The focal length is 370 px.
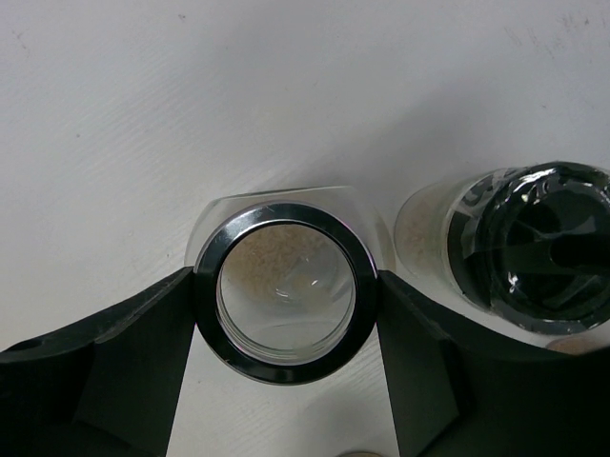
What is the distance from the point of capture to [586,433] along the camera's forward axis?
0.137 ft

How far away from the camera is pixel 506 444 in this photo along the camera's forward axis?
0.06 m

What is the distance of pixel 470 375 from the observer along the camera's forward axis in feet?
0.20

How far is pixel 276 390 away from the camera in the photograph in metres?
0.24

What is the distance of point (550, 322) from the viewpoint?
127 mm

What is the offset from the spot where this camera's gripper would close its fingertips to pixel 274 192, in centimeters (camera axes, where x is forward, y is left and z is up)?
(8.0, 1.1, 4.3)

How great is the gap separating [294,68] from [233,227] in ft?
0.46

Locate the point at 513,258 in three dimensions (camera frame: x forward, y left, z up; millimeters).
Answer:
(124, -71, -8)

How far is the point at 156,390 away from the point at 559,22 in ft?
0.96

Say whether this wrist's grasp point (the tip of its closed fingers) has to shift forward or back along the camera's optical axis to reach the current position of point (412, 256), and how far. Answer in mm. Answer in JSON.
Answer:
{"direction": "forward", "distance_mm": 67}

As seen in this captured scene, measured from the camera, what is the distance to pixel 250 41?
226mm

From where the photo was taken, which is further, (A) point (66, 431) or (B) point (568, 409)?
(A) point (66, 431)

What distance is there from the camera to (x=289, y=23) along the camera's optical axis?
22.6cm

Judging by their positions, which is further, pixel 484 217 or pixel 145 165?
pixel 145 165

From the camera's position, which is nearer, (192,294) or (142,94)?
(192,294)

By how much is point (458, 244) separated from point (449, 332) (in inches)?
2.42

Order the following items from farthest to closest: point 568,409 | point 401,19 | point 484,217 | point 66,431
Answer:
point 401,19 > point 484,217 > point 66,431 > point 568,409

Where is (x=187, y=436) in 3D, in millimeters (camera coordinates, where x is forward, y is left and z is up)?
(239, 74, -131)

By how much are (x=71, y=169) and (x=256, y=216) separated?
16.6 cm

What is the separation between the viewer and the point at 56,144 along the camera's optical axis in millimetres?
229

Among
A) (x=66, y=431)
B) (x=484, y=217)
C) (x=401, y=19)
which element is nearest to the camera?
(x=66, y=431)

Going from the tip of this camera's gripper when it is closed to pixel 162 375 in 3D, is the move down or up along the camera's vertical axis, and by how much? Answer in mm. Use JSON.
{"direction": "down", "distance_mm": 26}

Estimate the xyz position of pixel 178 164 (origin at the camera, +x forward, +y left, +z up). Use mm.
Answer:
(230, 76, 44)

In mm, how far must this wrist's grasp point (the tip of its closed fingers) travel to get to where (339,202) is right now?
92

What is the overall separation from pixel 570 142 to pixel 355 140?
0.13 metres

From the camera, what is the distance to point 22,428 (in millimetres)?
60

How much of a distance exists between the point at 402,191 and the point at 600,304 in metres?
0.12
